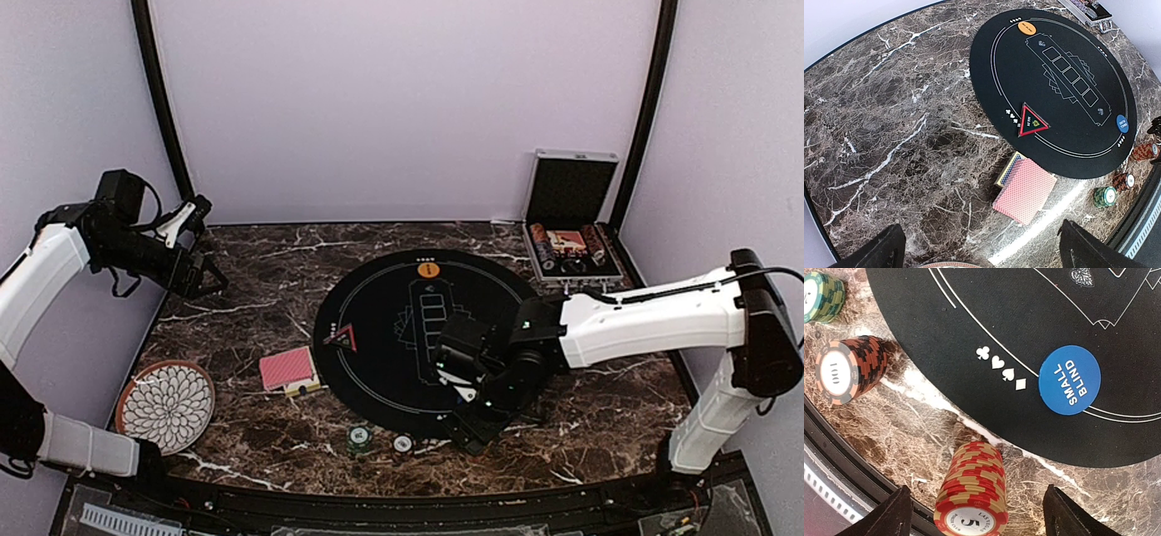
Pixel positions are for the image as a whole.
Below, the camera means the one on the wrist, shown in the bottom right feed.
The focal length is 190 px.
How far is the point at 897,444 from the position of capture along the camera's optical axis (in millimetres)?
145

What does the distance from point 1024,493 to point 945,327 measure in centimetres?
14.9

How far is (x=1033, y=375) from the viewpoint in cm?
12.3

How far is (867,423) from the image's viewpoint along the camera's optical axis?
0.464 ft

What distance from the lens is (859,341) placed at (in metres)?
0.104

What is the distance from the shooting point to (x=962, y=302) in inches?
4.42

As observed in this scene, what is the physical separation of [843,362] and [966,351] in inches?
3.03

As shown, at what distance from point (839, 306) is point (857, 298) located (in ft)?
0.053

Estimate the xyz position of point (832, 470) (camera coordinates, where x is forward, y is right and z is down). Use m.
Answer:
(0.159, -0.159, 0.075)

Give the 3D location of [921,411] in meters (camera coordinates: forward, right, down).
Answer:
(0.136, -0.041, 0.006)

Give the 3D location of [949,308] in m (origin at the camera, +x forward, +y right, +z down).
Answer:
(0.114, -0.018, -0.061)

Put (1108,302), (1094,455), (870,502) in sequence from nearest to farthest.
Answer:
(1108,302), (1094,455), (870,502)

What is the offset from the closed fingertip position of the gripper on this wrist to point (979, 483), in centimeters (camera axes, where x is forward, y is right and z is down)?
(0.0, 0.1, -1.0)

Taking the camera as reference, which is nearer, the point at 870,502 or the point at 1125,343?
the point at 1125,343

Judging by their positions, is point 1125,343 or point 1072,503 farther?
point 1125,343

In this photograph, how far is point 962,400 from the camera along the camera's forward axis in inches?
5.14

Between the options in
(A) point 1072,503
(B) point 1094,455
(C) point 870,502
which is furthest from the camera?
(C) point 870,502

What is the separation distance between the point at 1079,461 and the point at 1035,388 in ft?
0.254

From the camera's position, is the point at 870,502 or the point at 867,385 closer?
the point at 867,385

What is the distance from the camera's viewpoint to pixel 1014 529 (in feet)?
0.556

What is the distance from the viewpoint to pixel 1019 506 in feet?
0.521

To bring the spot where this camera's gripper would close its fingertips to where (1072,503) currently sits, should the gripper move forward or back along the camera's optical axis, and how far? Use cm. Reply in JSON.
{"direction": "back", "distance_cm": 2.2}

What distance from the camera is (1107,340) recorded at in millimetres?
113

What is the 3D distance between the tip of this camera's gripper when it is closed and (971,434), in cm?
5.4

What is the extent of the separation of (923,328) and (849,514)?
238 mm

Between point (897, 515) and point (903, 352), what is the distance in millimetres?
103

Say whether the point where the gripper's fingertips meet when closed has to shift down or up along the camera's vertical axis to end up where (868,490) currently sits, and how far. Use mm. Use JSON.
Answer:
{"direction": "down", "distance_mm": 40}
